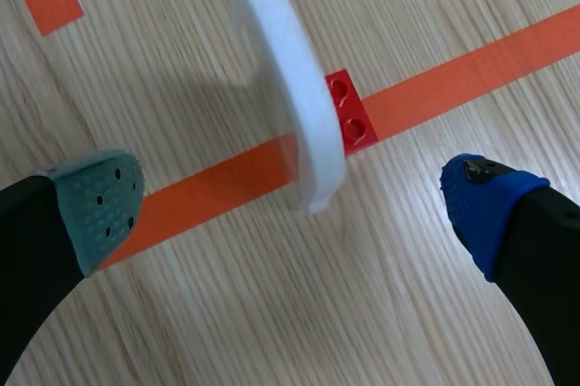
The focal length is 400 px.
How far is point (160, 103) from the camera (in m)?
0.172
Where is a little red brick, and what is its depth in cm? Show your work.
Location: (349, 112)
Edges: (332, 74), (363, 148)
Size in pixels = √((363 − 332)² + (148 − 74)²) = 80 px
Real size ≈ 3.5 cm
Depth = focal length × real size ÷ size in pixels = 400 × 3.5 ÷ 80 = 17.5 cm
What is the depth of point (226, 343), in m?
0.165
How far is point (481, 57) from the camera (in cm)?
18.1
